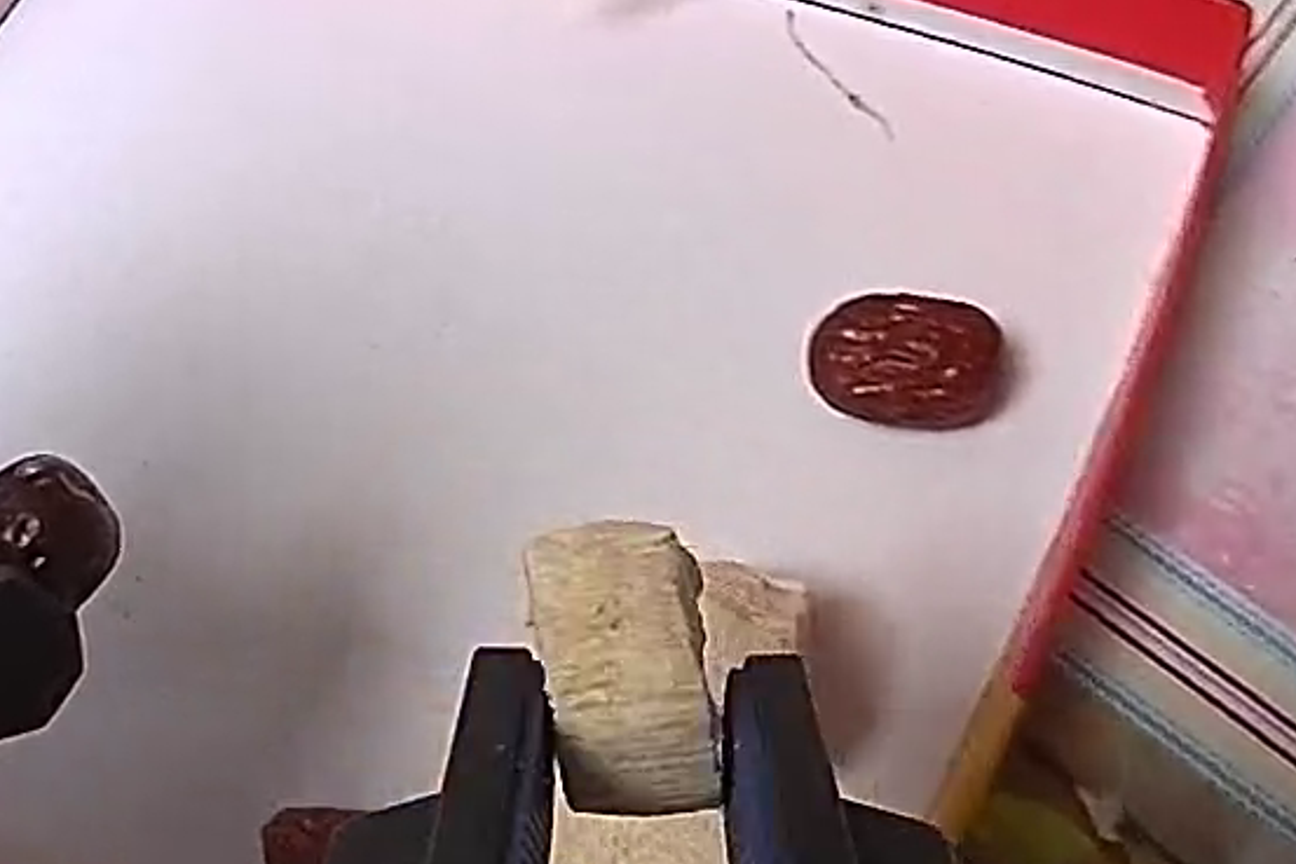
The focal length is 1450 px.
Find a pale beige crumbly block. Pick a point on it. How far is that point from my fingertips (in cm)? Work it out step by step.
Where the fingertips would meet: pixel (637, 720), depth ≈ 12.9 cm
Pale beige crumbly block: pixel (617, 598), depth ≈ 12.2 cm
Forward = object depth - fingertip depth = 12.2 - 12.9 = -0.7 cm
Right of the fingertips ≈ -0.2 cm
Down from the fingertips ≈ -1.3 cm
Total distance = √(forward² + right² + down²) = √((-0.7)² + (-0.2)² + (-1.3)²) = 1.5 cm
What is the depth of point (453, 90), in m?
0.263
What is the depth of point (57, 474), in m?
0.155
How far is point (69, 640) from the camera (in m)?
0.144
